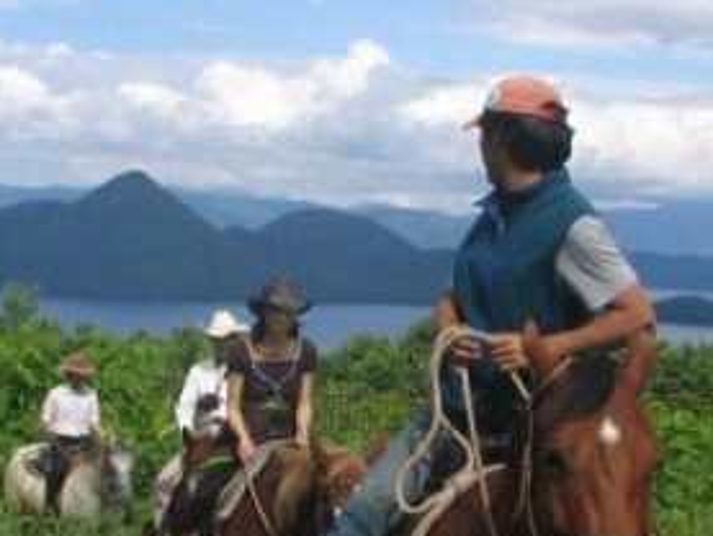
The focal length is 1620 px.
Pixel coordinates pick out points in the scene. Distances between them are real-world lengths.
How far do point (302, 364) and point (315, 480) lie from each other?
3.88 ft

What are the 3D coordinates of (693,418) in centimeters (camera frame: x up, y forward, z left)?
(-186, 1997, -416)

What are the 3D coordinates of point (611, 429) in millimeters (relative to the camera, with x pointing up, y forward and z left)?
(-426, 4279, -674)

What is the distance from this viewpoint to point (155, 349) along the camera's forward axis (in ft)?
72.9

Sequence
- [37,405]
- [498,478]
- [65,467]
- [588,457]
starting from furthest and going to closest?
[37,405] > [65,467] > [498,478] > [588,457]

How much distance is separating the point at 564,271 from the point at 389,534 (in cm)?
123

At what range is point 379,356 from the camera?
29.7m

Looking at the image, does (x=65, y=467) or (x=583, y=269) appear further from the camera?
(x=65, y=467)

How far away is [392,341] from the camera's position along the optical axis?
3238 cm

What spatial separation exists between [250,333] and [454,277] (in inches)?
184

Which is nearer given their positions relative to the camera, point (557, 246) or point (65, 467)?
point (557, 246)

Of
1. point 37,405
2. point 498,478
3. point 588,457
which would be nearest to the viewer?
point 588,457

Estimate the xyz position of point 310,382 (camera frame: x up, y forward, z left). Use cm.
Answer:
(-71, 1005, 29)

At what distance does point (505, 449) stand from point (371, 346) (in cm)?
2564

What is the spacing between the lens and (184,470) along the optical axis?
37.2ft

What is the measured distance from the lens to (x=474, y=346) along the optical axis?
5.31m

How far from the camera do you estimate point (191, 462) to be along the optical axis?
11.1 m

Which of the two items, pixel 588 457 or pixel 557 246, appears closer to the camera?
pixel 588 457

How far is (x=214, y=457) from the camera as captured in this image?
35.1ft

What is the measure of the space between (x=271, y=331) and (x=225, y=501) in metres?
1.09

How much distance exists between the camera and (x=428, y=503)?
552 cm

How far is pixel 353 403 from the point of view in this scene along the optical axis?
22426 millimetres

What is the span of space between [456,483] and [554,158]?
1144 mm
